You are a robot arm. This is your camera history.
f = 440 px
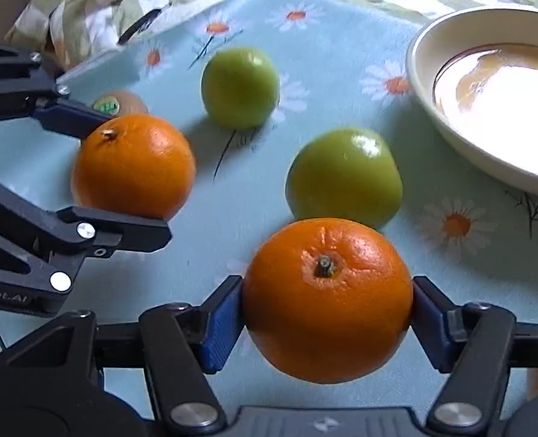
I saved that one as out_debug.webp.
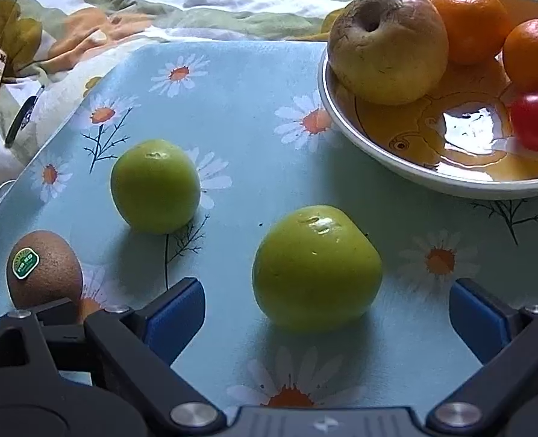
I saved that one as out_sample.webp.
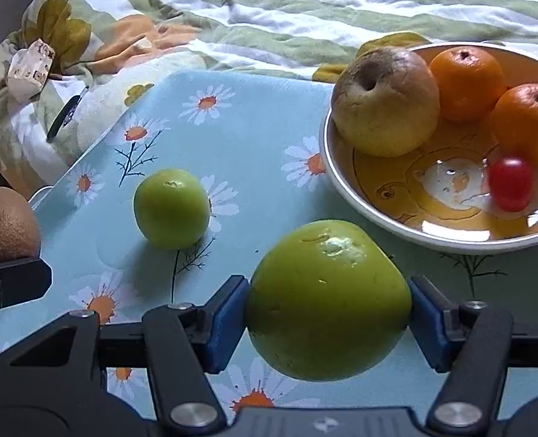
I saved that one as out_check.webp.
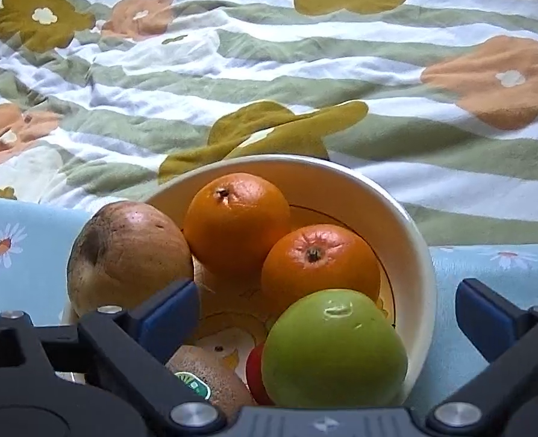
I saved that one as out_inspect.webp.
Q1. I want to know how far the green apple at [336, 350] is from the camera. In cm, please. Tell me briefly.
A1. 15.4cm.

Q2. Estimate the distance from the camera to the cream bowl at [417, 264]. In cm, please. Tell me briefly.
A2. Looks like 20.9cm.

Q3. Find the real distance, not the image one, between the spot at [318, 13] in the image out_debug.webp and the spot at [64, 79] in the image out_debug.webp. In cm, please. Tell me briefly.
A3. It comes to 23.7cm.

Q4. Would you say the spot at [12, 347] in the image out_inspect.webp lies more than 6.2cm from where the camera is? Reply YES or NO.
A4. YES

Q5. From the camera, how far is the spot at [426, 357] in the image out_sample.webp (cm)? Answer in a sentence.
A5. The camera is 18.5cm from the spot at [426, 357] in the image out_sample.webp.

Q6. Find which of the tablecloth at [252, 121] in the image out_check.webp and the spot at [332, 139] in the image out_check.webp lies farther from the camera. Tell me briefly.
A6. Probably the tablecloth at [252, 121] in the image out_check.webp.

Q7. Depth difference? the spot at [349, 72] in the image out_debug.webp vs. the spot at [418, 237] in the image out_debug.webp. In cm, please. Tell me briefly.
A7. It's 9.7cm deeper.

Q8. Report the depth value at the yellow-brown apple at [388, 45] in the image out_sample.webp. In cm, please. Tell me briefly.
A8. It's 21.8cm away.

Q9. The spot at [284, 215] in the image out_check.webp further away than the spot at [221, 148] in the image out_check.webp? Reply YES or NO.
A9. NO

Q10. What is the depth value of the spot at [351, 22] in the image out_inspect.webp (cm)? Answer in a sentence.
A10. The camera is 83.7cm from the spot at [351, 22] in the image out_inspect.webp.

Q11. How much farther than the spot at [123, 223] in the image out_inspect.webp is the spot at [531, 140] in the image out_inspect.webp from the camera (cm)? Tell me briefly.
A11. About 31.1cm further away.

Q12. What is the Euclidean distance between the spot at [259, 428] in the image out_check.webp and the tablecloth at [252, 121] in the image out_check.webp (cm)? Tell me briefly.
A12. Estimated: 33.9cm.

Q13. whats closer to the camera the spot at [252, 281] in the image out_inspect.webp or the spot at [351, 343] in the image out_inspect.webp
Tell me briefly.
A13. Closer: the spot at [351, 343] in the image out_inspect.webp

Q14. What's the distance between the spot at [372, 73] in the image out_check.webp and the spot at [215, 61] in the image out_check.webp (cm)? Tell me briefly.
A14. Straight line: 62.1cm.

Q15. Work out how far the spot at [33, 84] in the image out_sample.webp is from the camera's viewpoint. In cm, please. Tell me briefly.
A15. 83.6cm from the camera.

